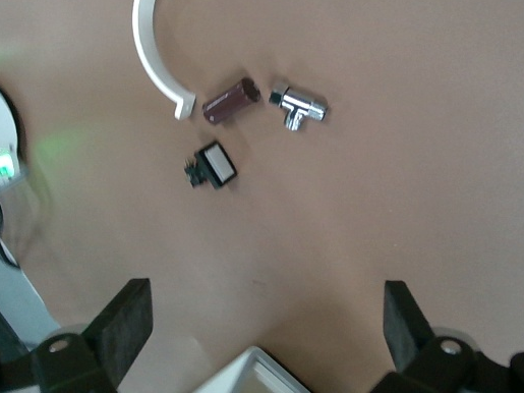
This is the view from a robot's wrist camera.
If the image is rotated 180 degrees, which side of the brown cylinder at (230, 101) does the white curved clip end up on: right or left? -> right
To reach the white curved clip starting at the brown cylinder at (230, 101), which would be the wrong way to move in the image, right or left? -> right
